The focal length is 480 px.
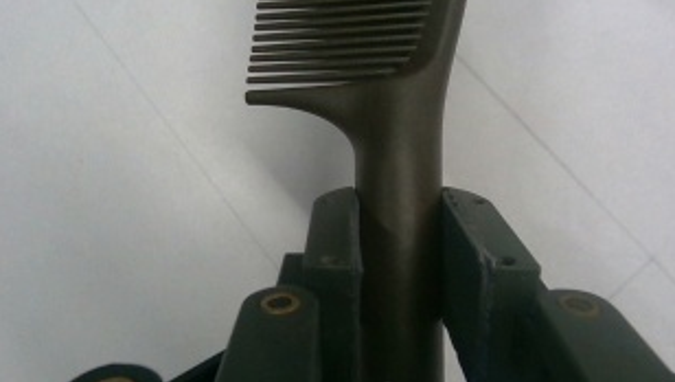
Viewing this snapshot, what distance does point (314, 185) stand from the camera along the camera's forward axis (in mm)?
154

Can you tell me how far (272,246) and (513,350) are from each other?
9.1 cm

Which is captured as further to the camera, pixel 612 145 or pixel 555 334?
pixel 612 145

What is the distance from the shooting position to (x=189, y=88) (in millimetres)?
165

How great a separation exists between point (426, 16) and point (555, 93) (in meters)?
0.091

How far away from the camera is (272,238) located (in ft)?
0.492

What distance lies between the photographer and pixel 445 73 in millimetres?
93

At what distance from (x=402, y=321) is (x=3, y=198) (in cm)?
14.0

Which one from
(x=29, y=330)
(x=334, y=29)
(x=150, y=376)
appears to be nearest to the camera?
(x=150, y=376)

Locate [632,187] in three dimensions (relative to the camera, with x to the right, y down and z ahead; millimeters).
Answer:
(95, -1, 150)

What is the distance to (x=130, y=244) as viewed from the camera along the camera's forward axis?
0.495 feet

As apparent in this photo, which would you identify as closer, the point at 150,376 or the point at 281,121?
the point at 150,376

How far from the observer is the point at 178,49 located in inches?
6.67

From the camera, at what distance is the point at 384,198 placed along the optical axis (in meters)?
0.090

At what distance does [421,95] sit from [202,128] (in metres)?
0.094

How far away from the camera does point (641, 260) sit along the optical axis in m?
0.144

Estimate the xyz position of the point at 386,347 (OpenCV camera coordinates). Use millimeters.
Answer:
(9, 28, 85)

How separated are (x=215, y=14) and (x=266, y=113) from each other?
43mm

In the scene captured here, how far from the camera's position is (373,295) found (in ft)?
0.288

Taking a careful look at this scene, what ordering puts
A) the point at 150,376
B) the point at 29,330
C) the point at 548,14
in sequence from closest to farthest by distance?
the point at 150,376 → the point at 29,330 → the point at 548,14

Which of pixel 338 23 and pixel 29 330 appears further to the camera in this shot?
pixel 29 330

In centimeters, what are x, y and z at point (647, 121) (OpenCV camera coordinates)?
(10.4, -2.3, 15.6)

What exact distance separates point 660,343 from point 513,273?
0.103 metres
